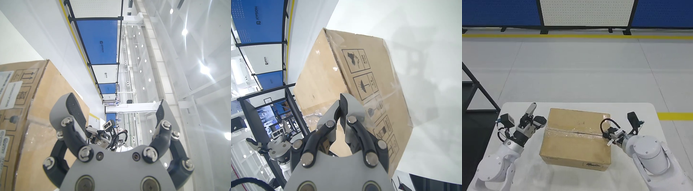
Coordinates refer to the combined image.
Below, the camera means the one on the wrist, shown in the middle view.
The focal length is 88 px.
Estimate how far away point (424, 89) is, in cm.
17.9
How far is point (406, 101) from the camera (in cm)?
21.5
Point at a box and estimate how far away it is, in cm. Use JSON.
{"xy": [360, 76], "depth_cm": 13.2}
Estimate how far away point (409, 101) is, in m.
0.211
